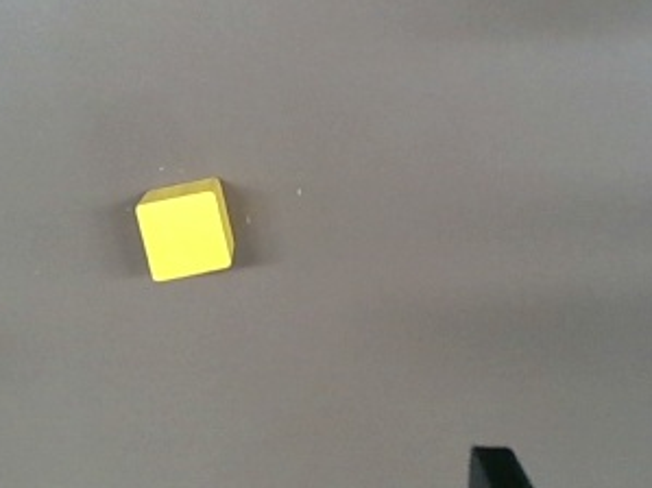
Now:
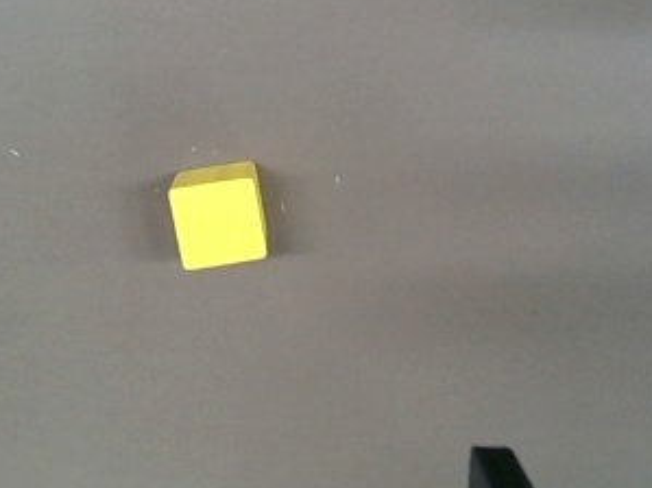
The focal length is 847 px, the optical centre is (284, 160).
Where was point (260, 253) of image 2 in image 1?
[225, 263]
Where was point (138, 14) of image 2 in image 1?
[103, 44]
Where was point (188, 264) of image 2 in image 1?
[157, 276]
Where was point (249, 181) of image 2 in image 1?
[211, 195]
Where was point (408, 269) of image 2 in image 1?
[372, 274]
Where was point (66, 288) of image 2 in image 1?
[46, 307]
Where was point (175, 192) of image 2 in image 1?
[142, 208]
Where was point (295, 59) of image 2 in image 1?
[252, 80]
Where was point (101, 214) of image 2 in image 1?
[76, 234]
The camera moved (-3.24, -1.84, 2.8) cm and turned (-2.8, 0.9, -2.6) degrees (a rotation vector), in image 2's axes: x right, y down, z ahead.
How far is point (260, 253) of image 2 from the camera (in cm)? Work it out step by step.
Same point in image 1: (225, 263)
Lens distortion: small
Without the rotation = (225, 263) rotated by (2.8, -0.9, 2.6) degrees = (208, 218)
Parallax in x = 208 − 260 = -52 px
Pixels from centre = 208 − 284 = -76 px
Depth = (focal length × move right − pixels from centre × move ahead) ÷ parallax = (847 × (-3.24) − (-76) × 2.8) ÷ (-52) = (-2744.28 − (-212.8)) ÷ (-52) = -2531.48 ÷ (-52) = 48.7 cm
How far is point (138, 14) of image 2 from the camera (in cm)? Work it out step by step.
Same point in image 1: (103, 44)
Lens distortion: small
Without the rotation = (103, 44) rotated by (2.8, -0.9, 2.6) degrees = (94, -7)
Parallax in x = 94 − 138 = -44 px
Pixels from centre = 94 − 284 = -190 px
Depth = (focal length × move right − pixels from centre × move ahead) ÷ parallax = (847 × (-3.24) − (-190) × 2.8) ÷ (-44) = (-2744.28 − (-532)) ÷ (-44) = -2212.28 ÷ (-44) = 50.3 cm
